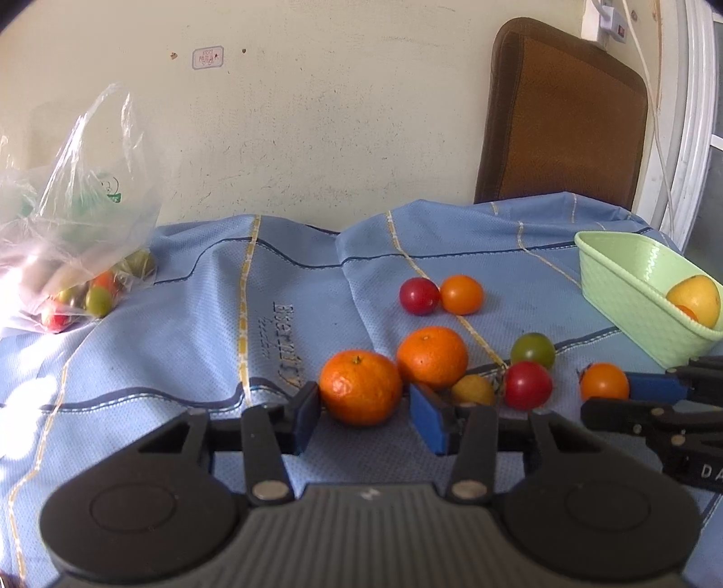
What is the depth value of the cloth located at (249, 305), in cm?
21.1 centimetres
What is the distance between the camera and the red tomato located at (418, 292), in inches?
8.9 inches
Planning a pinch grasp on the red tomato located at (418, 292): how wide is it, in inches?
1.1 inches
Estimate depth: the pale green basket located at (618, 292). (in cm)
21.4 centimetres
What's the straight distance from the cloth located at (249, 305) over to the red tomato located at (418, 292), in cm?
11.2 centimetres
